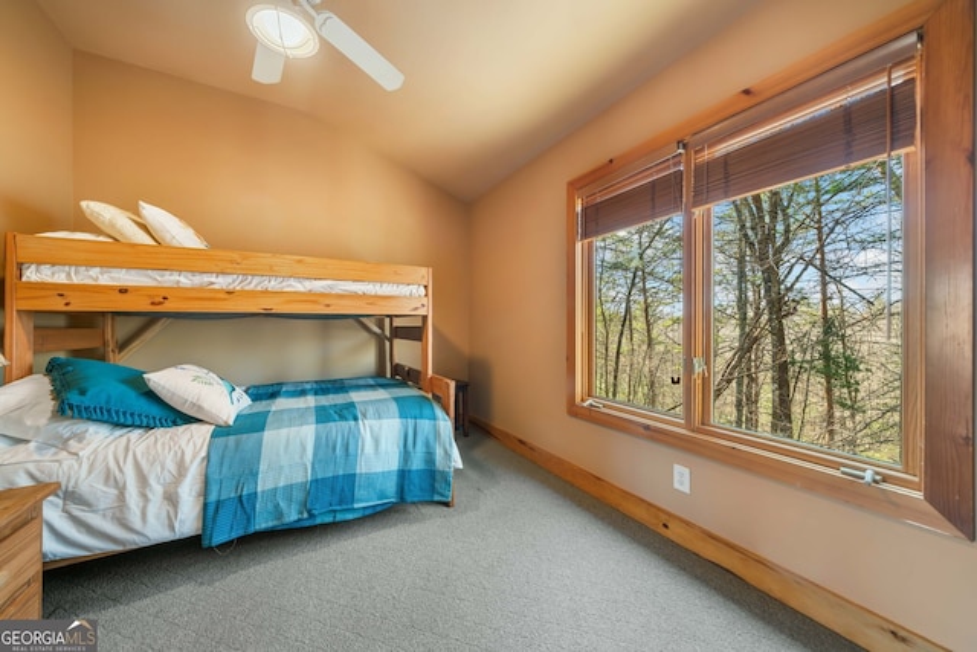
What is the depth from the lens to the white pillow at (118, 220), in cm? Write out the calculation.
Opposite edges: (80, 208), (157, 242)
True size parallel to the image plane ≈ 40.3 cm
Apparent size = √((157 − 80)² + (242 − 208)²) = 84 px
Focal length ≈ 340 px
Distance from the camera = focal length × true size ÷ apparent size = 340 × 40.3 ÷ 84 = 163.1 cm
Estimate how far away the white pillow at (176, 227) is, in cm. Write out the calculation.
Opposite edges: (137, 205), (207, 248)
True size parallel to the image plane ≈ 41.7 cm
Apparent size = √((207 − 137)² + (248 − 205)²) = 82 px
Distance from the camera = focal length × true size ÷ apparent size = 340 × 41.7 ÷ 82 = 172.9 cm
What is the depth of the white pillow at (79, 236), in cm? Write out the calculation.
Opposite edges: (36, 234), (114, 240)
True size parallel to the image plane ≈ 36.1 cm
Apparent size = √((114 − 36)² + (240 − 234)²) = 78 px
Distance from the camera = focal length × true size ÷ apparent size = 340 × 36.1 ÷ 78 = 157.4 cm
